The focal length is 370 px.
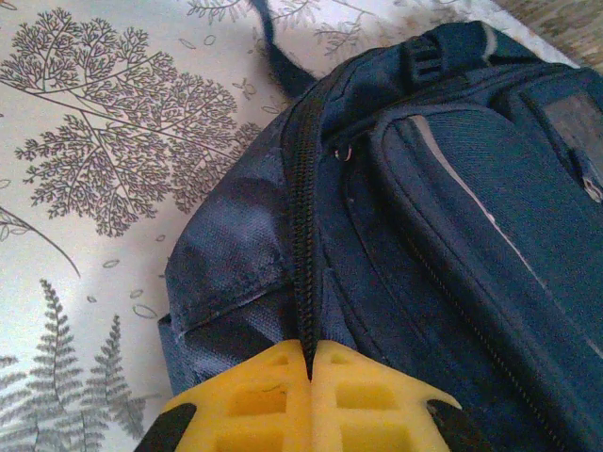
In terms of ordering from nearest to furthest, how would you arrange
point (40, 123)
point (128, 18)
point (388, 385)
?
point (388, 385) < point (40, 123) < point (128, 18)

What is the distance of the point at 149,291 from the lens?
0.151 metres

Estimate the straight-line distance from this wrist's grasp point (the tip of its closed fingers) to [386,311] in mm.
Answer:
58

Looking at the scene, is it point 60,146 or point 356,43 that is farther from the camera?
point 356,43

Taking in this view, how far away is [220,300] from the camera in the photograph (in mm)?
114

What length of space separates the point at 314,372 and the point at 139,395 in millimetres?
105

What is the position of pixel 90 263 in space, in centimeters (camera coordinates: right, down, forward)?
(-8.2, 1.4, 14.0)

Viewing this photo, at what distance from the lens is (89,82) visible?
5.73 inches

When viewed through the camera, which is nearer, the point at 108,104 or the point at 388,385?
the point at 388,385

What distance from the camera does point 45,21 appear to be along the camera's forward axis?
5.48 inches

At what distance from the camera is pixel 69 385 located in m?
0.132

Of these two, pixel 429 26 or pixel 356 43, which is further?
pixel 429 26

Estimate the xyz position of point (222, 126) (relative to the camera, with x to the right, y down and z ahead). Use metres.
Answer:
(-0.040, -0.049, 0.178)

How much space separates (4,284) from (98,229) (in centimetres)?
3.4

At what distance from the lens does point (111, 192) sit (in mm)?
147

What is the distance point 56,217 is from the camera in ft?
0.441

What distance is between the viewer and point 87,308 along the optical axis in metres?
0.137

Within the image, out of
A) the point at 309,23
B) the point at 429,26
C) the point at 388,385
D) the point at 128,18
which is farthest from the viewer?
the point at 429,26

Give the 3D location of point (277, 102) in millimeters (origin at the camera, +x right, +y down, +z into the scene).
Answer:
(-15, -68, 199)

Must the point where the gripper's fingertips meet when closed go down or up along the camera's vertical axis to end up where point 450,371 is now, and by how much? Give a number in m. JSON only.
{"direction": "down", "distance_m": 0.022}

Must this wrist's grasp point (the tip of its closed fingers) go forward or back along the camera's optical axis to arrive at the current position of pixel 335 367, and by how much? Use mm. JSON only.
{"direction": "back", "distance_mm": 18}

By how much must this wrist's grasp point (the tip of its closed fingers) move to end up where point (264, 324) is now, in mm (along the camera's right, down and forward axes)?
(-14, -5, 15)

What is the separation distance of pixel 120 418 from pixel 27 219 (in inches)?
3.22

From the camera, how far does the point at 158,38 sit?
16.4 cm

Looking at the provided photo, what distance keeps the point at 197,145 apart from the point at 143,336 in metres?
0.086

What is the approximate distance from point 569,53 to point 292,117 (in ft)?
1.951
